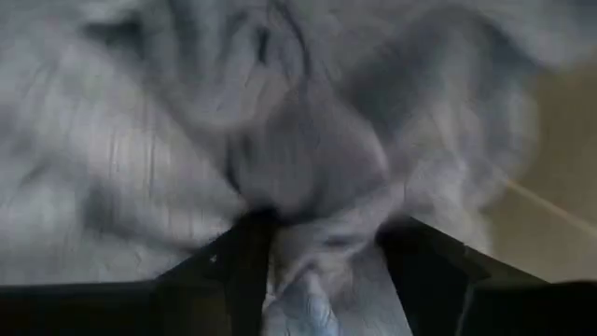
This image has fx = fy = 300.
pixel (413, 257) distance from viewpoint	0.082 m
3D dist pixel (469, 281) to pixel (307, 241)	0.045 m
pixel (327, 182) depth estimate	0.097 m
